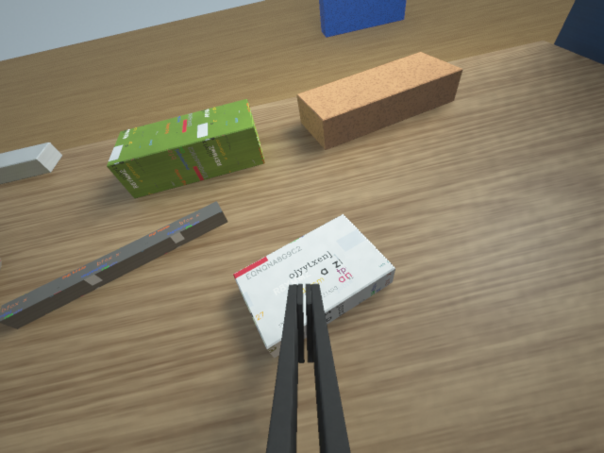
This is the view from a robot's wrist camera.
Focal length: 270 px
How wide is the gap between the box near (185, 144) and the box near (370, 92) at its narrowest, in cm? 4.9
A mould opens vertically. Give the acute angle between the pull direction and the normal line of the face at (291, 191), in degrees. 0
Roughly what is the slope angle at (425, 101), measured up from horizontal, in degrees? 90
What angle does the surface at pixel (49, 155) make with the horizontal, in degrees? 90
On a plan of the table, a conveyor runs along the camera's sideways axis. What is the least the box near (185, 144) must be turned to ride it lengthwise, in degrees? 14
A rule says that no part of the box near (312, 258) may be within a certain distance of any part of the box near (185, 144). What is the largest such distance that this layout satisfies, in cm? 11.1
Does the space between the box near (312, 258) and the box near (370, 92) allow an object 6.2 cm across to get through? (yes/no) Yes.
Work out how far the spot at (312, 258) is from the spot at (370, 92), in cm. 18.0
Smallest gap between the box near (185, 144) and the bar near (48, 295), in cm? 5.0
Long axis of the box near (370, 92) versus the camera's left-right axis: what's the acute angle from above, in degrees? 23
